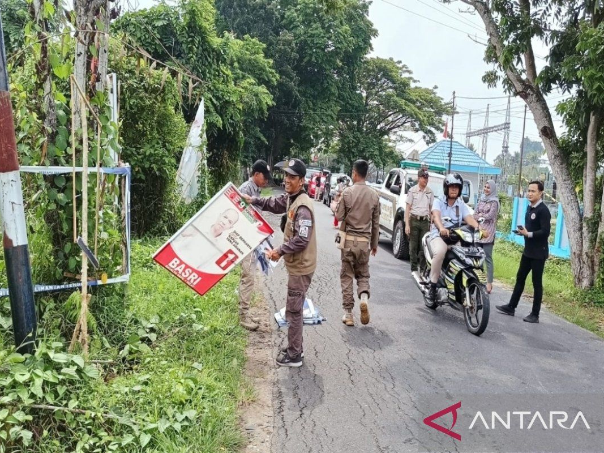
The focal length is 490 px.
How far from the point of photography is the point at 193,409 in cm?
325

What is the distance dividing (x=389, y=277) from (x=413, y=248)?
670 millimetres

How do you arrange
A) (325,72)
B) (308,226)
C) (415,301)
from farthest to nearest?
(325,72)
(415,301)
(308,226)

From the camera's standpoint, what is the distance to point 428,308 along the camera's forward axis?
21.4 ft

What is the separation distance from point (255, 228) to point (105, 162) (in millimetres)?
1293

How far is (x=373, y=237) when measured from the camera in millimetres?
5683

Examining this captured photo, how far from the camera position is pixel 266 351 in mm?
4780

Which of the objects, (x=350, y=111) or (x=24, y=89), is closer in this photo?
(x=24, y=89)

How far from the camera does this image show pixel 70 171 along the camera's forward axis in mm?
3501

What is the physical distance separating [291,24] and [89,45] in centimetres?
2801

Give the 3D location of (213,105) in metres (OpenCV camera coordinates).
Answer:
(-2.32, -3.16, 12.86)

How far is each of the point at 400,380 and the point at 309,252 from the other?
4.47ft

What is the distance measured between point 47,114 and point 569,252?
11732mm

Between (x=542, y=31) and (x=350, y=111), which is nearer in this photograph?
(x=542, y=31)

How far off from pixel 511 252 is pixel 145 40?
1065cm

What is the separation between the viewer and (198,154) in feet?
35.2

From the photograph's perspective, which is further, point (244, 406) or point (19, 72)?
point (19, 72)

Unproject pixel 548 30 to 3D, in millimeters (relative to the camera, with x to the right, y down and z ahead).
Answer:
(3892, -3091, 7631)

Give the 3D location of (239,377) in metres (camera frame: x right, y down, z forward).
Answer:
(-0.51, 1.23, 4.00)

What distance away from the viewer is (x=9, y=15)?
44.8ft

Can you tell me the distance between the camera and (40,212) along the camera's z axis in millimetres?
3691

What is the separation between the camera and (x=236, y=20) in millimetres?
29002

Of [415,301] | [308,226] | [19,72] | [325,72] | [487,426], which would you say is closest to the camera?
[487,426]
